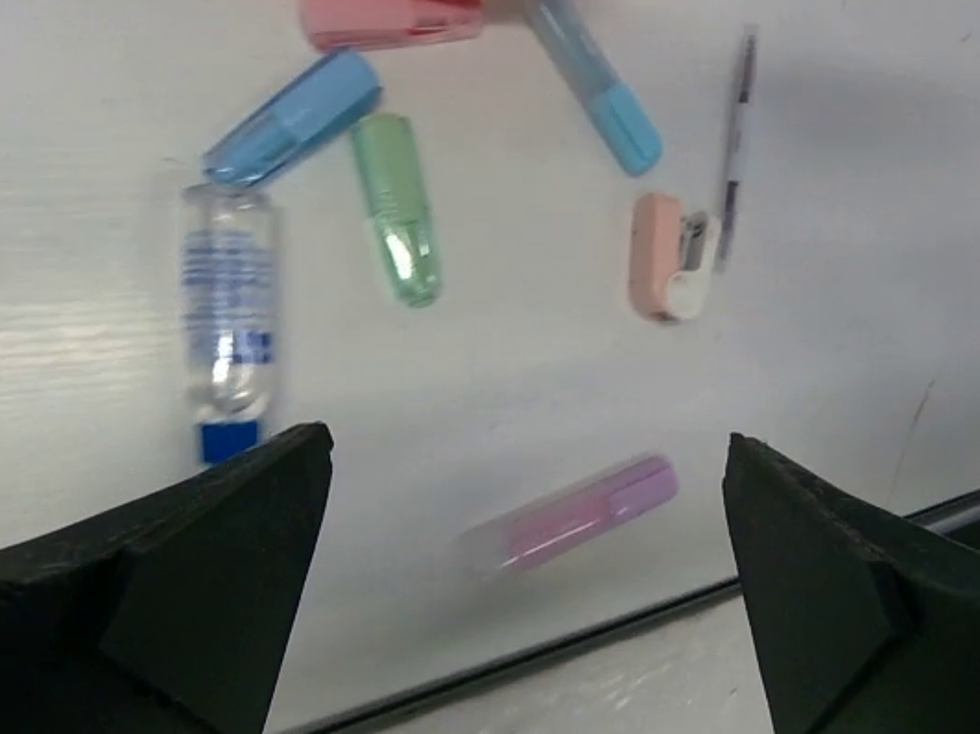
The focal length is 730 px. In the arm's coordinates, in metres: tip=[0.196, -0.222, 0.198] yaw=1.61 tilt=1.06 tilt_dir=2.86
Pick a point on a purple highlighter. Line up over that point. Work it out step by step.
Purple highlighter: at (537, 533)
Going straight down, the gripper lands at: (329, 437)
Offset right in the image ≈ 0.099 m
Offset up in the image ≈ -0.046 m
Image right, in the arm's axes = (cos(yaw), sin(yaw)) = (cos(1.61), sin(1.61)) = (-0.039, 0.999)
Image up, in the arm's axes = (-sin(yaw), cos(yaw)) = (-0.999, -0.039)
Move = offset right * image right + offset up * image up = 0.099 * (-0.039, 0.999) + (-0.046) * (-0.999, -0.039) = (0.042, 0.101) m
Goal = tip + move = (0.196, -0.222) + (0.042, 0.101) = (0.238, -0.121) m
Distance to move = sqrt(0.042^2 + 0.101^2) = 0.109 m
Already lined up (within 0.02 m)? 0.109 >= 0.02, so no
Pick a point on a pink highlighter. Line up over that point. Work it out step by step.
Pink highlighter: at (344, 13)
Going straight down, the gripper lands at: (329, 437)
Offset right in the image ≈ -0.004 m
Offset up in the image ≈ 0.182 m
Image right, in the arm's axes = (cos(yaw), sin(yaw)) = (cos(1.61), sin(1.61)) = (-0.039, 0.999)
Image up, in the arm's axes = (-sin(yaw), cos(yaw)) = (-0.999, -0.039)
Move = offset right * image right + offset up * image up = -0.004 * (-0.039, 0.999) + 0.182 * (-0.999, -0.039) = (-0.182, -0.011) m
Goal = tip + move = (0.196, -0.222) + (-0.182, -0.011) = (0.014, -0.233) m
Distance to move = sqrt((-0.182)^2 + (-0.011)^2) = 0.182 m
Already lined up (within 0.02 m)? 0.182 >= 0.02, so no
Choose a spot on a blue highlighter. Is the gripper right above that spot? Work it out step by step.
Blue highlighter: at (611, 106)
Going straight down, the gripper lands at: (329, 437)
Offset right in the image ≈ 0.130 m
Offset up in the image ≈ 0.169 m
Image right, in the arm's axes = (cos(yaw), sin(yaw)) = (cos(1.61), sin(1.61)) = (-0.039, 0.999)
Image up, in the arm's axes = (-sin(yaw), cos(yaw)) = (-0.999, -0.039)
Move = offset right * image right + offset up * image up = 0.130 * (-0.039, 0.999) + 0.169 * (-0.999, -0.039) = (-0.174, 0.123) m
Goal = tip + move = (0.196, -0.222) + (-0.174, 0.123) = (0.022, -0.099) m
Distance to move = sqrt((-0.174)^2 + 0.123^2) = 0.213 m
Lined up (within 0.02 m)? 0.213 >= 0.02, so no
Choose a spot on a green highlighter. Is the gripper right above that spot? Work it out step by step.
Green highlighter: at (381, 137)
Going straight down, the gripper lands at: (329, 437)
Offset right in the image ≈ 0.014 m
Offset up in the image ≈ 0.131 m
Image right, in the arm's axes = (cos(yaw), sin(yaw)) = (cos(1.61), sin(1.61)) = (-0.039, 0.999)
Image up, in the arm's axes = (-sin(yaw), cos(yaw)) = (-0.999, -0.039)
Move = offset right * image right + offset up * image up = 0.014 * (-0.039, 0.999) + 0.131 * (-0.999, -0.039) = (-0.131, 0.009) m
Goal = tip + move = (0.196, -0.222) + (-0.131, 0.009) = (0.065, -0.213) m
Distance to move = sqrt((-0.131)^2 + 0.009^2) = 0.131 m
Lined up (within 0.02 m)? 0.131 >= 0.02, so no
